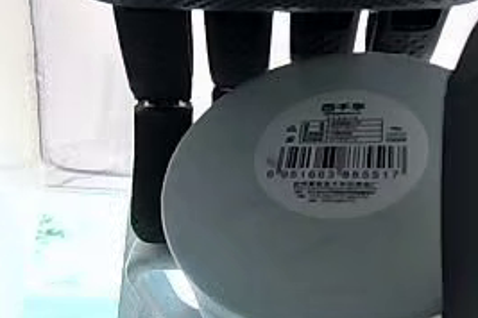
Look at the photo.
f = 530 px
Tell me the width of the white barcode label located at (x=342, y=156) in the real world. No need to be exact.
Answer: 3 cm
